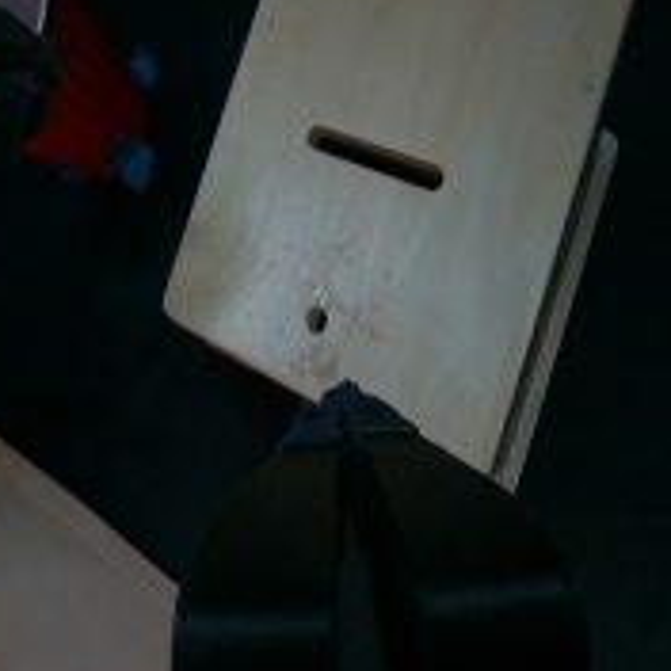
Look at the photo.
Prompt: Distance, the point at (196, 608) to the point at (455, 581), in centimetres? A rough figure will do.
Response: 3 centimetres.

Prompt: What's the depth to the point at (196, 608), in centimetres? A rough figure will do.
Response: 7 centimetres.

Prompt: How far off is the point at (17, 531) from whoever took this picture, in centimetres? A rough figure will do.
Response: 39 centimetres.

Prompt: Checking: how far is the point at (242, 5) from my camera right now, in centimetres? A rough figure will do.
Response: 40 centimetres.

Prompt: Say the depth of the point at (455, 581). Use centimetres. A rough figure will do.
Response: 7 centimetres.

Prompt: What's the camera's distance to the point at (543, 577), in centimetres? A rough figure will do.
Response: 7 centimetres.

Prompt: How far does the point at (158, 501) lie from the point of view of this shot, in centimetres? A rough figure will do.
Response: 35 centimetres.

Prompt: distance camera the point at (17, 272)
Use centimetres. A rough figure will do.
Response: 43 centimetres.

